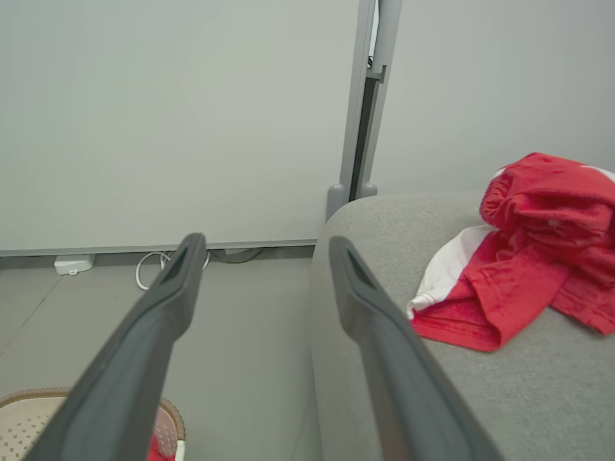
From the spot at 9,189, how far is the spot at 446,259?
1. 89.5 centimetres
2. 194.5 centimetres
3. 422.6 centimetres
1
I'm wondering how far the spot at 7,258 is from the spot at 601,244.
1. 70.1 centimetres
2. 124.0 centimetres
2
The spot at 350,225 — depth?
1. 11.6 centimetres
2. 44.0 centimetres
3. 22.6 centimetres
4. 6.0 centimetres
2
What's farther from the viewpoint: the spot at 253,25 or the spot at 7,258?
1. the spot at 7,258
2. the spot at 253,25
1
